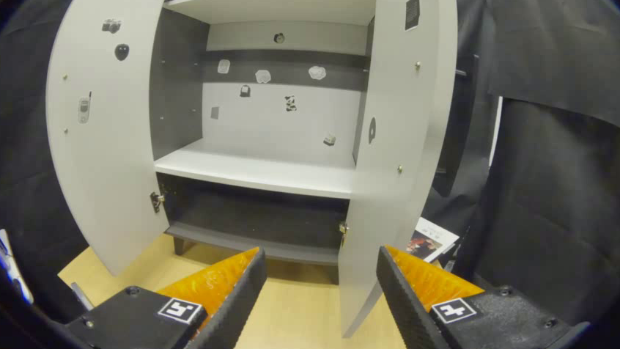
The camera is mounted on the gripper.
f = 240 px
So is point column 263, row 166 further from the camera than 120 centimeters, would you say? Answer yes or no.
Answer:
no
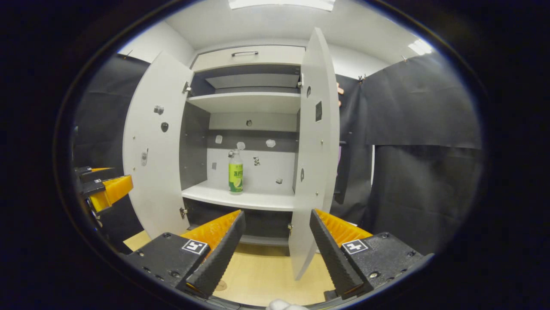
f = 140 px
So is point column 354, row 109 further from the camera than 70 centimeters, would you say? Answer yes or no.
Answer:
yes
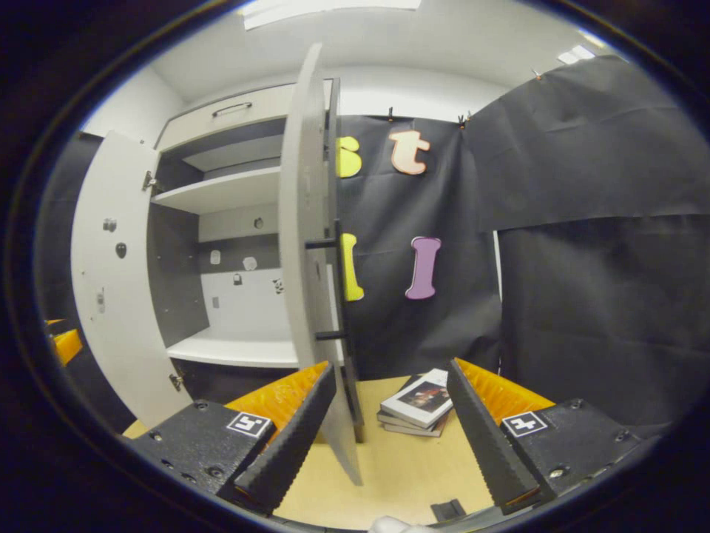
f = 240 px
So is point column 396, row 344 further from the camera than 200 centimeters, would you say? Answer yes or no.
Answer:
no
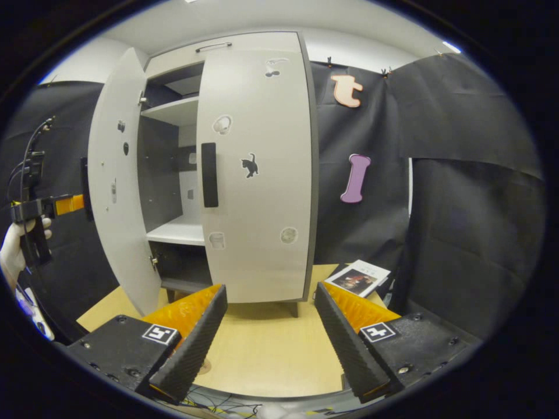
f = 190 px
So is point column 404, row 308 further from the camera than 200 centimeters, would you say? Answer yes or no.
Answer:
no
